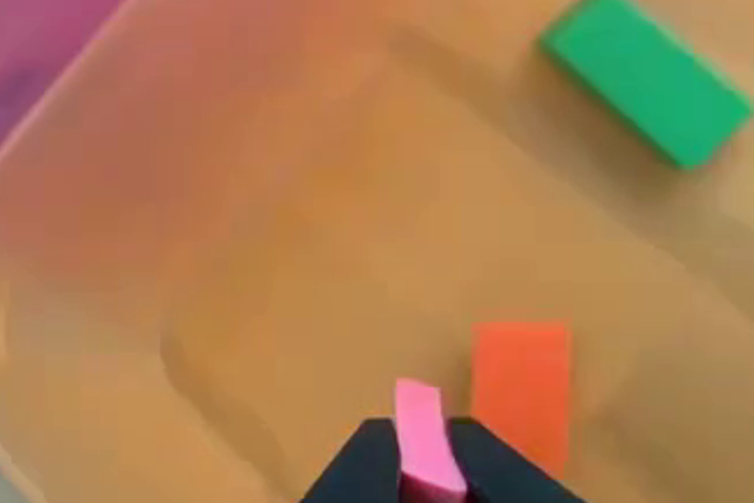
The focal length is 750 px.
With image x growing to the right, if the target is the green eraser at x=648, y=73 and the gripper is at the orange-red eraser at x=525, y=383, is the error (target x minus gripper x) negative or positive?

positive

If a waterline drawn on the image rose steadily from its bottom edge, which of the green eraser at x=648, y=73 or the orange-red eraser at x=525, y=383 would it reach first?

the orange-red eraser

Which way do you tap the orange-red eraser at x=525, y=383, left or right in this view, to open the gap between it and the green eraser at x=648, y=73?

left

